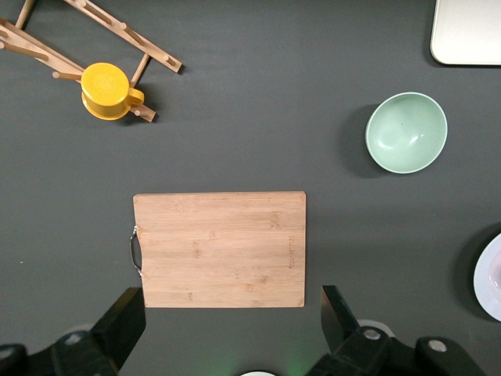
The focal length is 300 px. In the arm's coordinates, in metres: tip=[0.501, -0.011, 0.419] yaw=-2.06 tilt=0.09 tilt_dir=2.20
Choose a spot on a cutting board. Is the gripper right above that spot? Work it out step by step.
Cutting board: pixel (220, 249)
Spot straight below the gripper: (256, 185)
Error right in the picture ≈ -0.075 m
Error up in the picture ≈ -0.126 m
Picture right, in the arm's axes = (cos(yaw), sin(yaw)) = (cos(-2.06), sin(-2.06)) = (-0.470, -0.883)
Picture up, in the arm's axes = (-sin(yaw), cos(yaw)) = (0.883, -0.470)
Move = error right × picture right + error up × picture up = -0.075 × (-0.470, -0.883) + (-0.126) × (0.883, -0.470) = (-0.076, 0.125) m
Target = tip + move = (0.501, -0.011) + (-0.076, 0.125) = (0.425, 0.114) m
Length of the move = √((-0.076)² + 0.125²) = 0.146 m
Lined up (within 0.02 m)? 0.146 ≥ 0.02, so no
